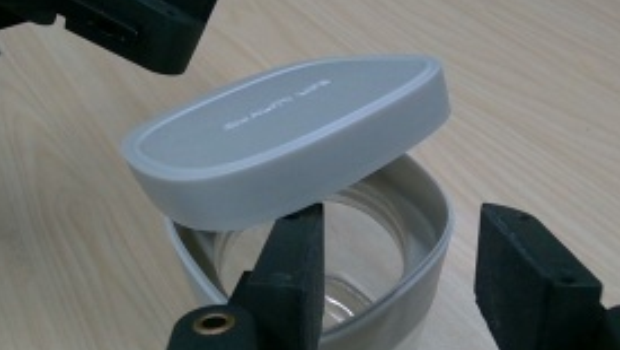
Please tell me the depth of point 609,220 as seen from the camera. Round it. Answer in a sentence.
Point 609,220 is at a depth of 26 cm.

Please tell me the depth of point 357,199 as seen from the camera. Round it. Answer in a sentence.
Point 357,199 is at a depth of 17 cm.

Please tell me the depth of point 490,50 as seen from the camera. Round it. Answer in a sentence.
Point 490,50 is at a depth of 37 cm.

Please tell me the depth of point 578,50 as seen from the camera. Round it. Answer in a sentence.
Point 578,50 is at a depth of 37 cm.

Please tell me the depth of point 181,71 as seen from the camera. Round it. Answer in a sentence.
Point 181,71 is at a depth of 19 cm.

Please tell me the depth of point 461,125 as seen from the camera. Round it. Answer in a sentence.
Point 461,125 is at a depth of 32 cm.

